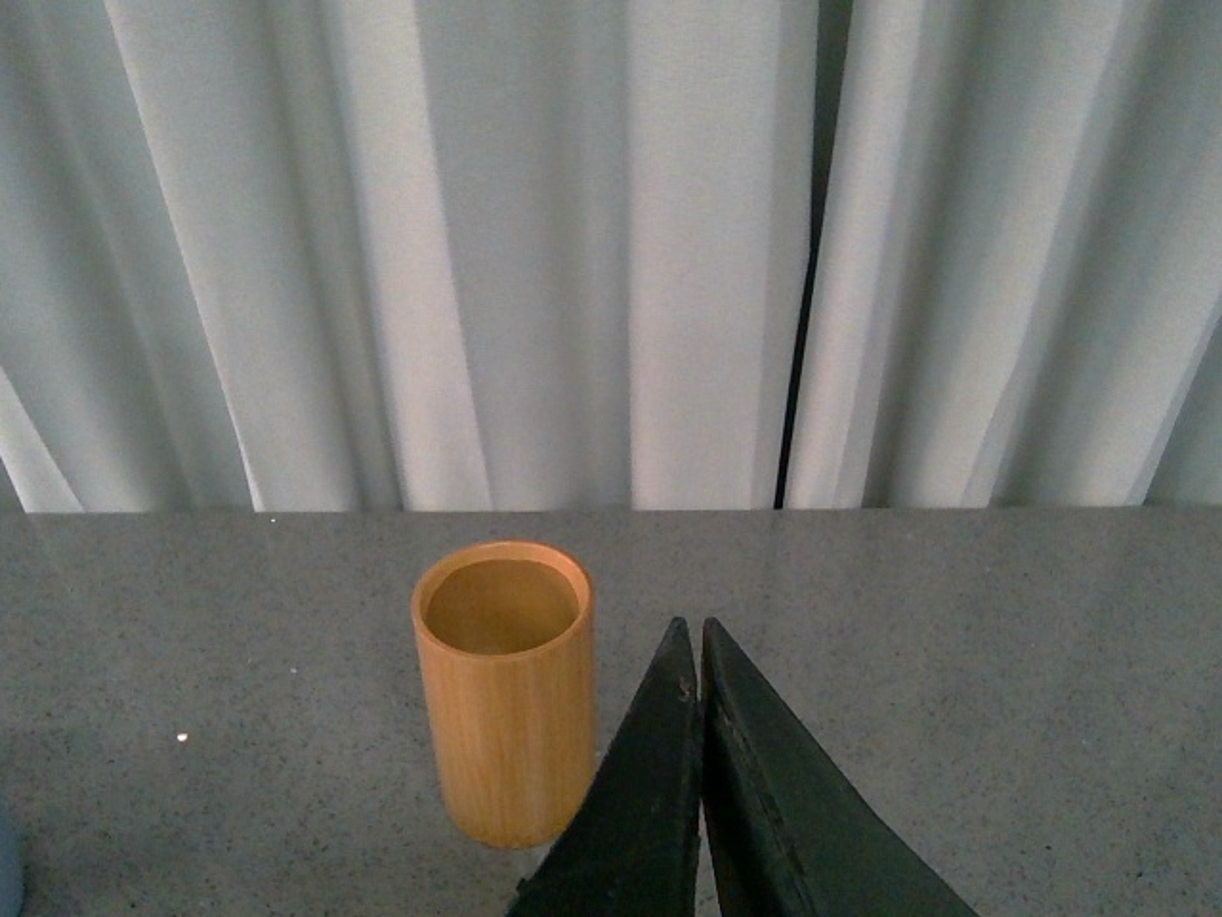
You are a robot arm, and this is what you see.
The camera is 13.9 inches above the table.
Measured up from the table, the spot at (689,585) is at 0.0 inches.
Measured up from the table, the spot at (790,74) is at 13.0 inches.
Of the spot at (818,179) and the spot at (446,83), the spot at (818,179) is lower.
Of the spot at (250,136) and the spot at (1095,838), the spot at (250,136) is higher.
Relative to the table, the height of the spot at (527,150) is 11.2 inches.
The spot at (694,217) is 9.6 inches above the table.
